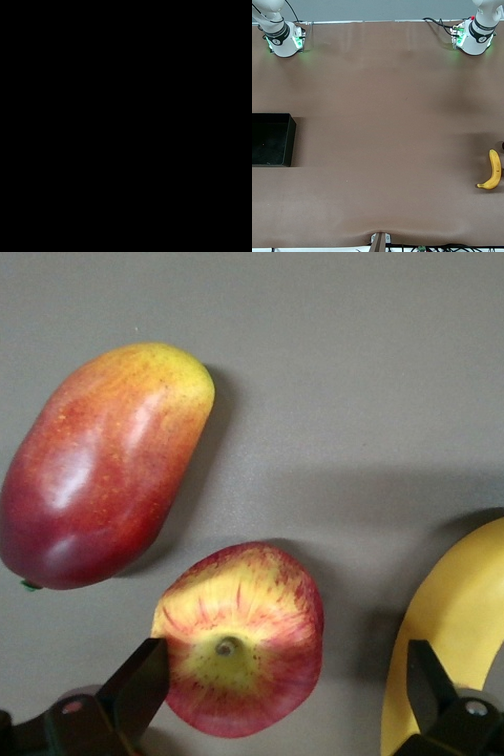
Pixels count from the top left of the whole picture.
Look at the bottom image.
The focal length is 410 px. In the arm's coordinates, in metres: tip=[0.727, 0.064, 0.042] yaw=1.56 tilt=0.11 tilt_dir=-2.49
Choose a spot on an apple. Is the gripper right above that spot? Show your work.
Apple: pixel (241, 638)
Going straight down, the gripper lands at: (287, 662)
Gap right in the picture ≈ -0.014 m
Gap up in the picture ≈ 0.015 m
Picture right, in the arm's axes = (cos(yaw), sin(yaw)) = (cos(1.56), sin(1.56)) = (0.011, 1.000)
Picture up, in the arm's axes = (-sin(yaw), cos(yaw)) = (-1.000, 0.011)
Move = gap right × picture right + gap up × picture up = -0.014 × (0.011, 1.000) + 0.015 × (-1.000, 0.011) = (-0.015, -0.014) m
Goal = tip + move = (0.727, 0.064) + (-0.015, -0.014) = (0.712, 0.050) m
Distance to move = √((-0.015)² + (-0.014)²) = 0.021 m
Lined up (within 0.02 m)? 0.021 ≥ 0.02, so no
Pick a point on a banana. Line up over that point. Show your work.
Banana: pixel (488, 609)
Going straight down, the gripper lands at: (287, 662)
Gap right in the picture ≈ 0.082 m
Gap up in the picture ≈ 0.019 m
Picture right, in the arm's axes = (cos(yaw), sin(yaw)) = (cos(1.56), sin(1.56)) = (0.011, 1.000)
Picture up, in the arm's axes = (-sin(yaw), cos(yaw)) = (-1.000, 0.011)
Move = gap right × picture right + gap up × picture up = 0.082 × (0.011, 1.000) + 0.019 × (-1.000, 0.011) = (-0.018, 0.082) m
Goal = tip + move = (0.727, 0.064) + (-0.018, 0.082) = (0.709, 0.146) m
Distance to move = √((-0.018)² + 0.082²) = 0.084 m
Lined up before the move (within 0.02 m)? 0.084 ≥ 0.02, so no
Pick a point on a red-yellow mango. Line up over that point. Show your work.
Red-yellow mango: pixel (100, 462)
Going straight down, the gripper lands at: (287, 662)
Gap right in the picture ≈ -0.069 m
Gap up in the picture ≈ 0.081 m
Picture right, in the arm's axes = (cos(yaw), sin(yaw)) = (cos(1.56), sin(1.56)) = (0.011, 1.000)
Picture up, in the arm's axes = (-sin(yaw), cos(yaw)) = (-1.000, 0.011)
Move = gap right × picture right + gap up × picture up = -0.069 × (0.011, 1.000) + 0.081 × (-1.000, 0.011) = (-0.082, -0.068) m
Goal = tip + move = (0.727, 0.064) + (-0.082, -0.068) = (0.645, -0.004) m
Distance to move = √((-0.082)² + (-0.068)²) = 0.107 m
Lined up before the move (within 0.02 m)? 0.107 ≥ 0.02, so no
